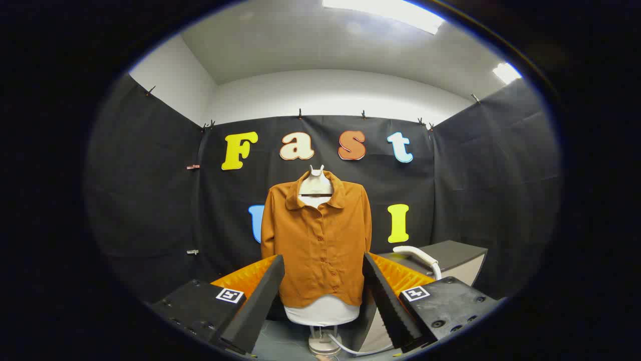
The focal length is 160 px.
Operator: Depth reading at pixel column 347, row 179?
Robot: Judging by eye, pixel column 347, row 179 is 42.4 inches from the camera.
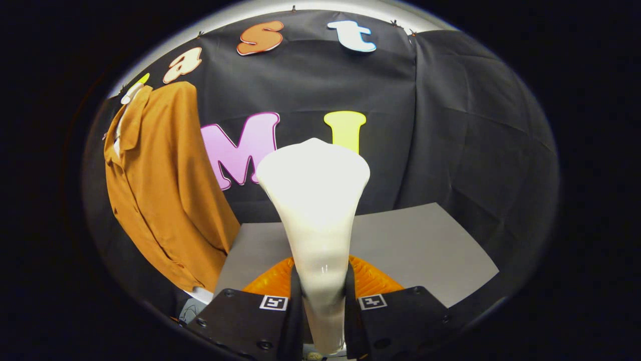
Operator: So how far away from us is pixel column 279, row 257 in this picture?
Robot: Relative to the camera, pixel column 279, row 257 sits at a depth of 10.5 inches.
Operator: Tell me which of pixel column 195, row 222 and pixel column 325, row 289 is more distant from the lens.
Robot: Of pixel column 195, row 222 and pixel column 325, row 289, the one farther from the camera is pixel column 195, row 222.
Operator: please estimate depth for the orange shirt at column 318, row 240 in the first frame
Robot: The camera sees the orange shirt at column 318, row 240 in the first frame at a depth of 22.4 inches.
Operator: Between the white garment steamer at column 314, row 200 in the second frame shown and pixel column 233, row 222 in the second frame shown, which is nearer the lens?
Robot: Of pixel column 233, row 222 in the second frame shown and the white garment steamer at column 314, row 200 in the second frame shown, the one in front from the camera's view is the white garment steamer at column 314, row 200 in the second frame shown.
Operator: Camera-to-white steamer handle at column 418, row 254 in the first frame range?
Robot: The estimated depth of the white steamer handle at column 418, row 254 in the first frame from the camera is 20.4 inches.
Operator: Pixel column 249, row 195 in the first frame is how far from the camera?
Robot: The camera is separated from pixel column 249, row 195 in the first frame by 38.5 inches.
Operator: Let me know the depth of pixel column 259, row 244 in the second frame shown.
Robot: The camera sees pixel column 259, row 244 in the second frame shown at a depth of 11.7 inches.
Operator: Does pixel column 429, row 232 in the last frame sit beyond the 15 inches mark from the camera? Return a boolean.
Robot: False
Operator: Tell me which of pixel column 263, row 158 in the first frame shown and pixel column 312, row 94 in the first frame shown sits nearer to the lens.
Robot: Of the two, pixel column 263, row 158 in the first frame shown and pixel column 312, row 94 in the first frame shown, the one nearest the camera is pixel column 263, row 158 in the first frame shown.
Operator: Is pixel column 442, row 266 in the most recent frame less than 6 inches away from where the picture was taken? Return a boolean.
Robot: False
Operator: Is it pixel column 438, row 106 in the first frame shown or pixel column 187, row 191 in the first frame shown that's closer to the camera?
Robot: Comparing pixel column 438, row 106 in the first frame shown with pixel column 187, row 191 in the first frame shown, the nearer to the camera is pixel column 187, row 191 in the first frame shown.
